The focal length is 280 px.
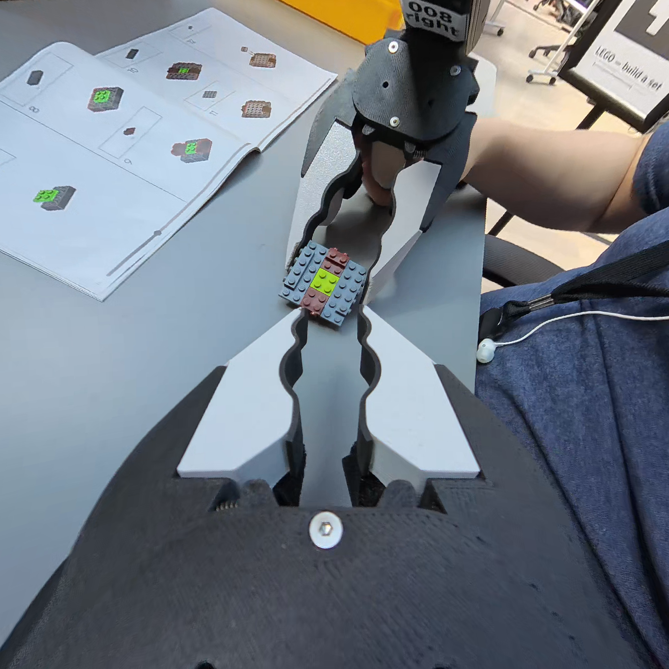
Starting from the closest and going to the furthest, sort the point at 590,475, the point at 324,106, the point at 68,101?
1. the point at 590,475
2. the point at 324,106
3. the point at 68,101

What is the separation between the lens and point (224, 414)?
77 millimetres

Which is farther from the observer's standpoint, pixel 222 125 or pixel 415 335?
pixel 222 125

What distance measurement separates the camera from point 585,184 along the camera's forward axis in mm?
272

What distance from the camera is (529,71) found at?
9.403 feet

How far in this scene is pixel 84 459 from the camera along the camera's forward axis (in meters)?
0.14

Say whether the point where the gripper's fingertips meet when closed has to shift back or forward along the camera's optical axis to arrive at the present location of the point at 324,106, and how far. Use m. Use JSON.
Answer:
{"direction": "forward", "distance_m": 0.033}

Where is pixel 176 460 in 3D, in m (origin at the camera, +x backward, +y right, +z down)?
(-0.066, -0.037, 0.030)

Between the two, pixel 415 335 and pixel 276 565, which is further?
pixel 415 335

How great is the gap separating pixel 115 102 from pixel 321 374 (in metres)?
0.28

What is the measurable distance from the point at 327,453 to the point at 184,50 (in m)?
0.43

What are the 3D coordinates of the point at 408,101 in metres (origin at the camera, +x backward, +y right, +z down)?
(-0.173, 0.046, -0.144)

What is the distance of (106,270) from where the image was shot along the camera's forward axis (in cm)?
18.2

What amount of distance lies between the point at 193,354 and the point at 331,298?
0.318 ft

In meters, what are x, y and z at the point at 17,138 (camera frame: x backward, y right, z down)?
(-0.205, -0.231, -0.143)

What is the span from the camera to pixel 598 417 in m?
0.17

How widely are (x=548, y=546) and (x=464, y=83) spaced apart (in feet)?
0.74

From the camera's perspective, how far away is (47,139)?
0.689 ft

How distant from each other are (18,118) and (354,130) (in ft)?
0.83

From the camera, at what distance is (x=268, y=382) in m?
0.09

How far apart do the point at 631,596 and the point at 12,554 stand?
293mm

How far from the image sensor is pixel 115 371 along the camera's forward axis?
0.523 feet

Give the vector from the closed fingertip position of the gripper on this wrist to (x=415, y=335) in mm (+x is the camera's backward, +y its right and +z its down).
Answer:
(-70, 65, 15)

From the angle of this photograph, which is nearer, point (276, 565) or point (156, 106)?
point (276, 565)

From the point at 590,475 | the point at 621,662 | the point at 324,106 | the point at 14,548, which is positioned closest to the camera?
the point at 621,662

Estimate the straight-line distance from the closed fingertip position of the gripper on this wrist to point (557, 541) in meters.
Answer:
0.12

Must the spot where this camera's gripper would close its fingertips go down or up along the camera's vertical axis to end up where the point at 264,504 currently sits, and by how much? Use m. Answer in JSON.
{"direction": "down", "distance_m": 0.049}
